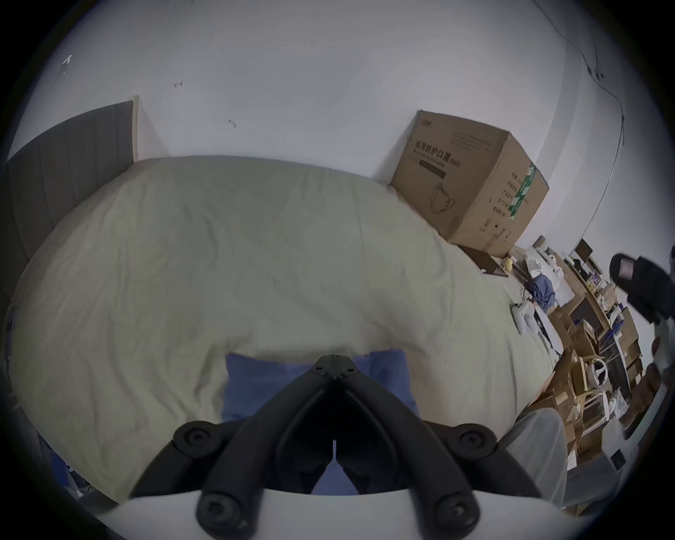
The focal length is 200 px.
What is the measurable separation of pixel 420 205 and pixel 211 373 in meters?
0.95

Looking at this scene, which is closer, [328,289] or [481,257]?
[328,289]

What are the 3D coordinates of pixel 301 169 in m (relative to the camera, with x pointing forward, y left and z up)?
(0.810, 0.161, 0.450)

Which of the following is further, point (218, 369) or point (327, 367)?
point (218, 369)

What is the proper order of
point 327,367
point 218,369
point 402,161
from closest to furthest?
point 327,367
point 218,369
point 402,161

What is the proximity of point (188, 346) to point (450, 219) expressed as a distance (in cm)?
84.6

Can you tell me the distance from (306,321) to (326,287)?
79 mm

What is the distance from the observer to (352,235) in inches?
19.17

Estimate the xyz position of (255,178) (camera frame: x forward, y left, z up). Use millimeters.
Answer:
(611, 287, 322)

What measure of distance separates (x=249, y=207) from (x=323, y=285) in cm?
29.9

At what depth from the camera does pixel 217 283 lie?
10.74 inches

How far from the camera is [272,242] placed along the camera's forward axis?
380 millimetres

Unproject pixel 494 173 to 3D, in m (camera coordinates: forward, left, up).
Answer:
(0.493, -0.538, 0.335)

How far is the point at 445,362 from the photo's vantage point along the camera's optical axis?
0.28 meters

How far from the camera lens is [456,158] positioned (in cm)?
63.0

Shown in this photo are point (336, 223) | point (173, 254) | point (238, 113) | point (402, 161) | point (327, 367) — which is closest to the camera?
point (327, 367)

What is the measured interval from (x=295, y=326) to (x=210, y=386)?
0.450 feet

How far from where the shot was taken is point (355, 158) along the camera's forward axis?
97.7cm

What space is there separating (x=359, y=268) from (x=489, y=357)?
1.114 ft

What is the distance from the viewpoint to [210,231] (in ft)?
1.16

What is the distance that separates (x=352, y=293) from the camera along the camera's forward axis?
1.124 feet

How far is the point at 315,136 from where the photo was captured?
849 mm

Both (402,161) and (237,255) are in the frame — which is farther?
(402,161)
